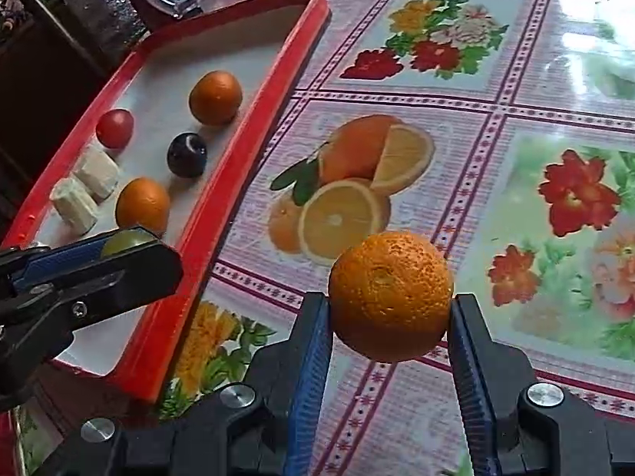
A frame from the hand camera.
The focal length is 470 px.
Compared to 1.4 centimetres, is the orange near (393, 288) wider?
A) Yes
B) No
A
checking depth order, the red-rimmed white tray or the orange near (393, 288) nearer the camera?
A) the red-rimmed white tray
B) the orange
B
Tell me the distance from the viewpoint to the red tomato.
A) 32.4 centimetres
B) 45.9 centimetres
A
How much is the distance from the red-rimmed white tray near (260, 38) to the orange near (393, 288)?
A) 30.1 centimetres
B) 16.6 centimetres
C) 9.2 centimetres
A
